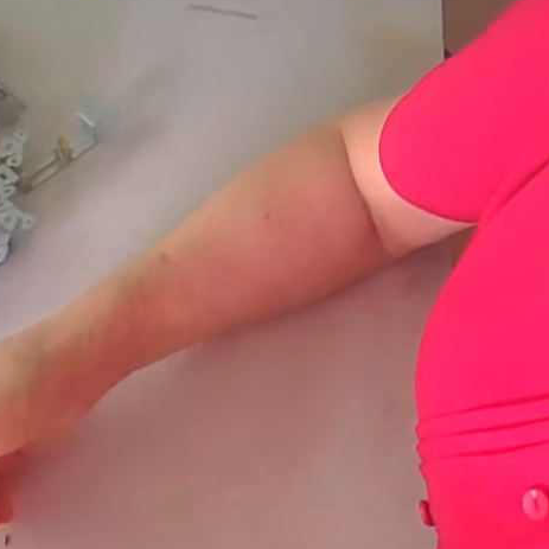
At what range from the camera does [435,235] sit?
1.457 ft

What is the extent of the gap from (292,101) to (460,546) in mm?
392

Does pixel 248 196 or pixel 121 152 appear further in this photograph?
pixel 121 152

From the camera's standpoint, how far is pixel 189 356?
1.376 feet

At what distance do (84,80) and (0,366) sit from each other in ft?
1.002

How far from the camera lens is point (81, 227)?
1.687 feet

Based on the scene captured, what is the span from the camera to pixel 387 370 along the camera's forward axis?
0.441 meters

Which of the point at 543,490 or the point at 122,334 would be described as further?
the point at 122,334

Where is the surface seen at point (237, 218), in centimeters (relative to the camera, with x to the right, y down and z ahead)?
(-2.2, -3.3, 39.8)

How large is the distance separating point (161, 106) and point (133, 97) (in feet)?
0.078

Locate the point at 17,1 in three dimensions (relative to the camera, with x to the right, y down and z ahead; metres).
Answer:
(-0.248, -0.262, 0.648)

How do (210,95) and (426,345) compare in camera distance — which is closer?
(426,345)

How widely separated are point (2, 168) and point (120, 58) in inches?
5.97

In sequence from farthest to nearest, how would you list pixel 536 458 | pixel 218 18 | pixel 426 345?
pixel 218 18 > pixel 426 345 > pixel 536 458

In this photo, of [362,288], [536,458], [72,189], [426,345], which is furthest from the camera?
[72,189]

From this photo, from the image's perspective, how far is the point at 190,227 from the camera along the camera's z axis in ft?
1.304

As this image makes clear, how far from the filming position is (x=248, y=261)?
0.404 metres

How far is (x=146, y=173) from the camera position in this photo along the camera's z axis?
55.1cm

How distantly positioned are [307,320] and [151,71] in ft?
0.862

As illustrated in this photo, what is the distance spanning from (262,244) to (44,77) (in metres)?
0.272

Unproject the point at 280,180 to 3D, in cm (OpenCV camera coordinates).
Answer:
(0.3, -5.7, 41.4)

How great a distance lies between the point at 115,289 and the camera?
36.5 centimetres

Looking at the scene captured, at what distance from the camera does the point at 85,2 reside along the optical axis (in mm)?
627
